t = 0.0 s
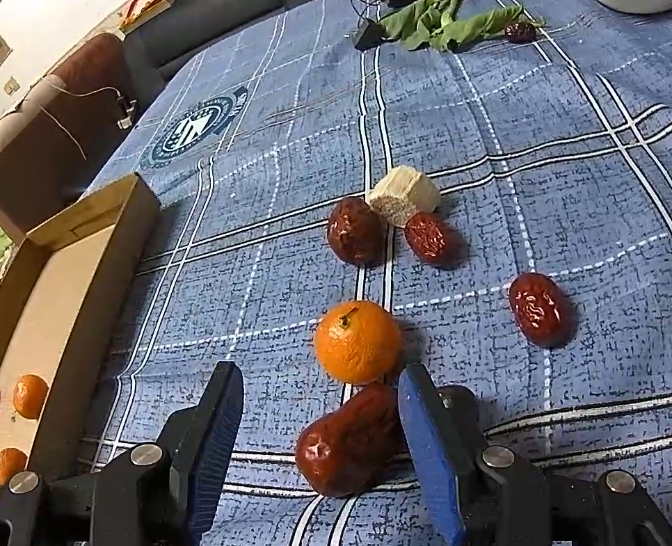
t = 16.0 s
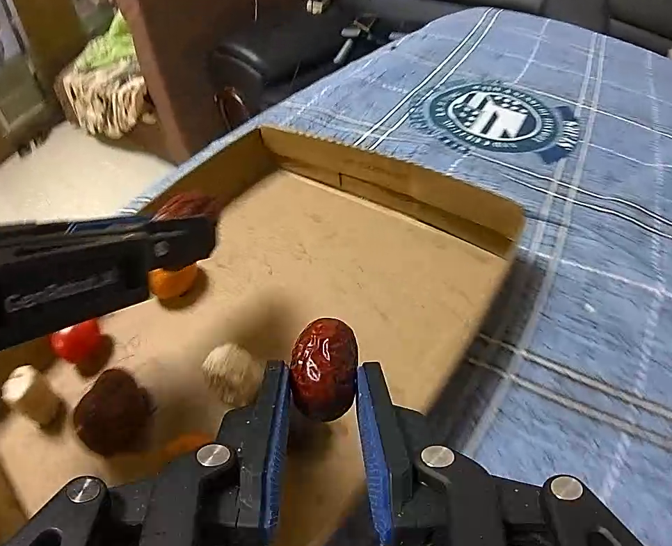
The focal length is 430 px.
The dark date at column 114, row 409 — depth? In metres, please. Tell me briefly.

Somewhere near 0.175 metres.

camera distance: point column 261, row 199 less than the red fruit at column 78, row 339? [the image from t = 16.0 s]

no

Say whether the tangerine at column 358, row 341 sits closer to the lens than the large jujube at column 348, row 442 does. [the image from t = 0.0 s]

no

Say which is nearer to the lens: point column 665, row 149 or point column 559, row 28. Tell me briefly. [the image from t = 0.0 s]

Point column 665, row 149 is nearer.

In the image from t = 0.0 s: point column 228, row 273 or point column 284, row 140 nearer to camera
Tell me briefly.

Point column 228, row 273 is closest.

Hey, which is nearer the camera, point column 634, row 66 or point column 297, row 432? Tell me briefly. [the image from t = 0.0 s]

Closer: point column 297, row 432

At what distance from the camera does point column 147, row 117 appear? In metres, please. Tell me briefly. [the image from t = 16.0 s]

About 1.549 metres from the camera.

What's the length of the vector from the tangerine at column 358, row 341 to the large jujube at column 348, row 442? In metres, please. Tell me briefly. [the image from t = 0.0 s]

I'd say 0.041 metres.

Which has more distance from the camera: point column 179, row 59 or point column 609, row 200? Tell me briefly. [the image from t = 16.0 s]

Point column 179, row 59 is deeper.

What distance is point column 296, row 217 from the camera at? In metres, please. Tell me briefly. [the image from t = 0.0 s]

Approximately 0.273 metres.

